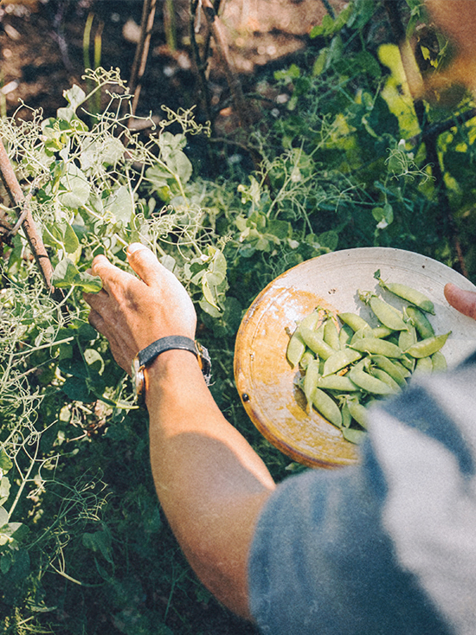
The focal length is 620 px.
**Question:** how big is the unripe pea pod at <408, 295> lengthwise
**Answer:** It's about 7.6 centimetres long.

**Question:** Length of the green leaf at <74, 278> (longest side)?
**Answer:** 4.9 centimetres.

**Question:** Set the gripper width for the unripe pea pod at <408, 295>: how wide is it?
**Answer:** It measures about 1.6 centimetres.

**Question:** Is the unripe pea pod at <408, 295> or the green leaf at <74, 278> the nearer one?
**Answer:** The green leaf.

